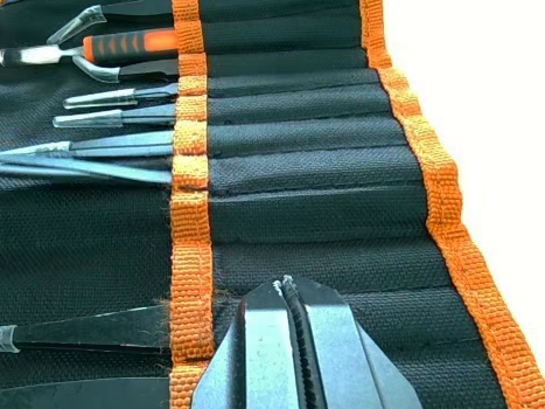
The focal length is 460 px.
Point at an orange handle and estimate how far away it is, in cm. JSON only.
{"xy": [149, 43], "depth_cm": 17.4}
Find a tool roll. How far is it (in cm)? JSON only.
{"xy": [313, 172], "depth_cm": 12.7}
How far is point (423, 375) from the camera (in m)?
0.099
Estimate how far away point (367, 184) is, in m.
0.125
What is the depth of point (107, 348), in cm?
10.4
